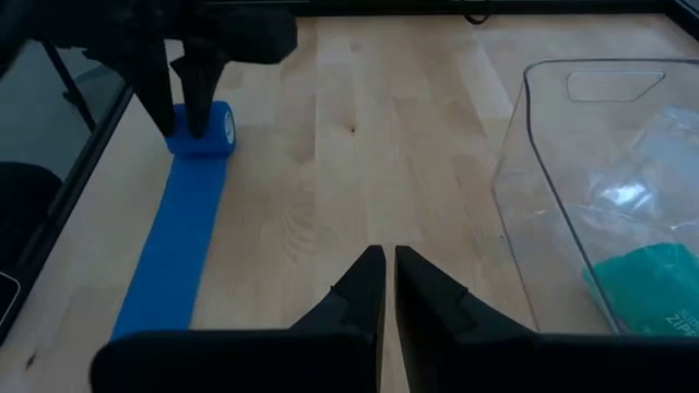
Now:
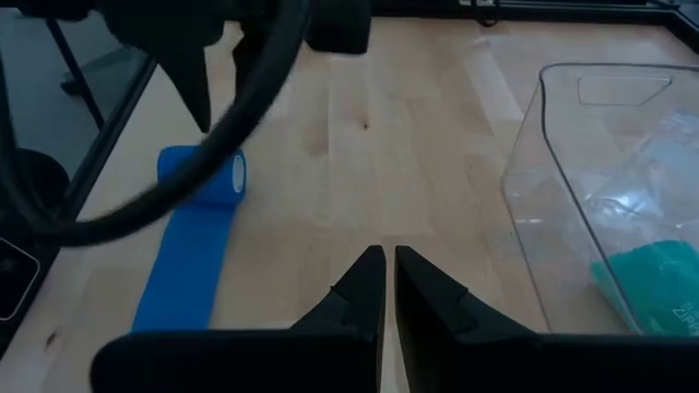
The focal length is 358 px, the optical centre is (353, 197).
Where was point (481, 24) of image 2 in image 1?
[469, 21]
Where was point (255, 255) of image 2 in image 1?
[238, 268]
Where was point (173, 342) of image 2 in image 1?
on the gripper
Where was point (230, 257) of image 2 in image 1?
[213, 270]
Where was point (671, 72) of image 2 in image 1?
[665, 66]
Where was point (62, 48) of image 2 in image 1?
[54, 59]
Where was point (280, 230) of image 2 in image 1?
[264, 241]
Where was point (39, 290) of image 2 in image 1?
[21, 311]
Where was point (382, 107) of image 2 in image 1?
[370, 110]
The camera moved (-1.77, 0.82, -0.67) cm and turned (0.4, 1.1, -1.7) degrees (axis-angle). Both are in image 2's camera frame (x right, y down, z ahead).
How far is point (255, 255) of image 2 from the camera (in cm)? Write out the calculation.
In image 1: (238, 268)
Lens distortion: small
Without the rotation = (238, 268) rotated by (-0.4, -1.1, 1.7) degrees = (228, 267)
Disparity in x = 228 − 255 = -27 px
Pixels from centre = 228 − 353 = -125 px
Depth = (focal length × move right − pixels from centre × move ahead) / disparity = (358 × (-1.77) − (-125) × (-0.67)) / (-27) = (-633.66 − 83.75) / (-27) = -717.41 / (-27) = 26.6 cm
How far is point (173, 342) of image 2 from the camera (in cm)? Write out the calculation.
In image 1: it moves with the camera, so can't triangulate
Depth by eye ≈ 3.5 cm
